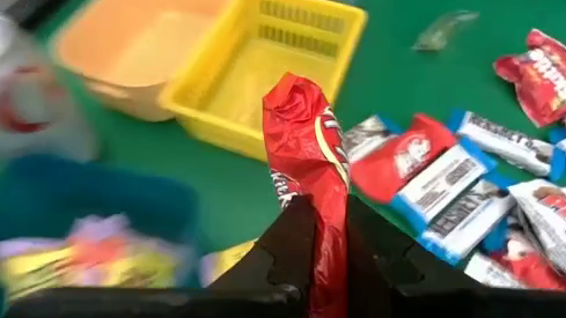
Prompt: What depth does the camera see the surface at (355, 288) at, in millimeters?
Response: 76

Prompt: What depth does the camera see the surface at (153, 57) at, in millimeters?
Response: 353

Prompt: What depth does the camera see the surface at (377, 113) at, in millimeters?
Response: 329

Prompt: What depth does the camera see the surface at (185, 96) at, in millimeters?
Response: 283

